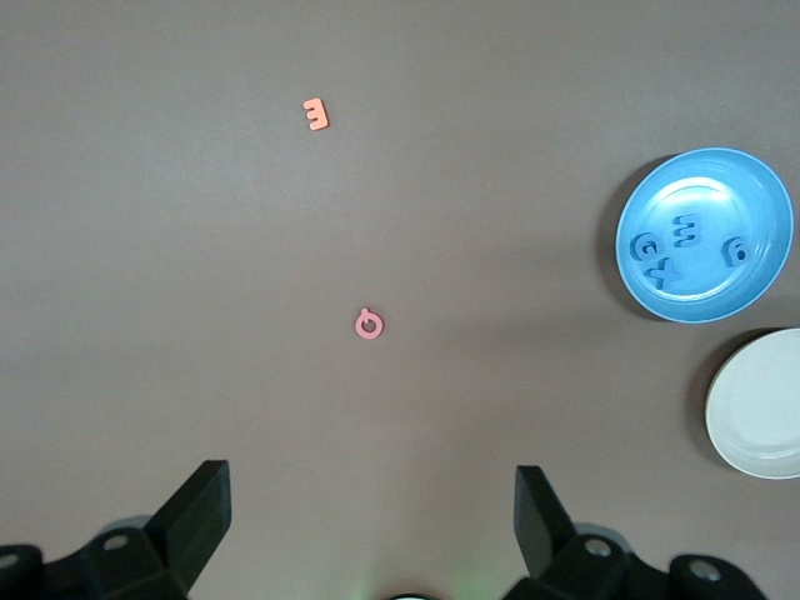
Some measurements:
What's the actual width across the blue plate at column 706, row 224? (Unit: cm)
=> Approx. 19.9 centimetres
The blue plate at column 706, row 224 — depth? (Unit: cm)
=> Approx. 56.5 centimetres
